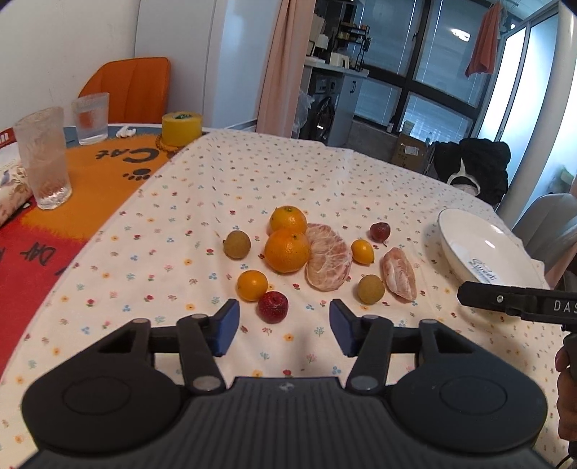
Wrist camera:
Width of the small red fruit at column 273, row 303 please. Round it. 0.02 meters.
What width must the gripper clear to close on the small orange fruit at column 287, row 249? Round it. 0.04 meters.
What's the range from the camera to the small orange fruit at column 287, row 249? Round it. 0.24 meters.
